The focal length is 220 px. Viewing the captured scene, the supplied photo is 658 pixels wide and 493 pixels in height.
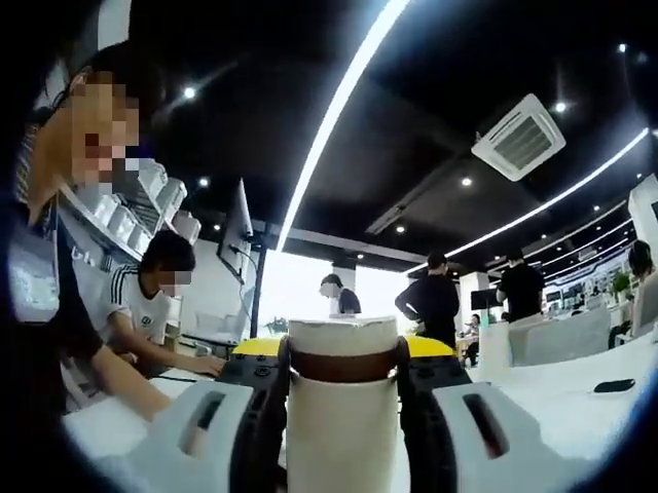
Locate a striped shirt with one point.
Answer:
(139, 308)

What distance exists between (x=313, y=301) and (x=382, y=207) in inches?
103.27

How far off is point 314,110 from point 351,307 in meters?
2.23

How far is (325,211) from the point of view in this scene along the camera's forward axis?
372.2 cm

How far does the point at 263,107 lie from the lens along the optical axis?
6.397 ft

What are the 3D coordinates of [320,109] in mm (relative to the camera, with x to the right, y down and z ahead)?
(-208, -1378, 1994)

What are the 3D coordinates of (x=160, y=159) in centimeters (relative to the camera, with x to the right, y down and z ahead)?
(-294.9, -131.8, 248.0)

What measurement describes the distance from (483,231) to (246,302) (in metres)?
4.56

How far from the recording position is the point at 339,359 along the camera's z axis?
0.287 ft

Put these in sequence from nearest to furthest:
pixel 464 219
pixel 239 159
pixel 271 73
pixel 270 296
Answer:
pixel 271 73 → pixel 239 159 → pixel 464 219 → pixel 270 296

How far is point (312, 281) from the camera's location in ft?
16.30

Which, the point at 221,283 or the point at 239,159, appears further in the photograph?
the point at 221,283

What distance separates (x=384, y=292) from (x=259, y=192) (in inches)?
152.46

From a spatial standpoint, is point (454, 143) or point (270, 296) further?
point (270, 296)

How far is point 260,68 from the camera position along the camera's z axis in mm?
1518

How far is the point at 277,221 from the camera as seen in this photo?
158.75 inches

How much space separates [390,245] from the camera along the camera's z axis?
4.70 m

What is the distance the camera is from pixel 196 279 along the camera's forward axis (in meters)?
3.80
